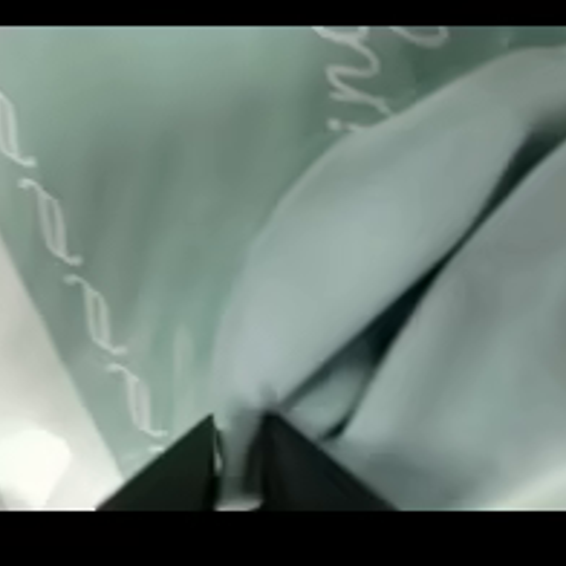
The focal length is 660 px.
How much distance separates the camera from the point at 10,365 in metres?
0.23

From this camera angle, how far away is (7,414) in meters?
0.24

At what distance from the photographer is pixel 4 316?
0.23 m

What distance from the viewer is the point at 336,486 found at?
0.14 meters
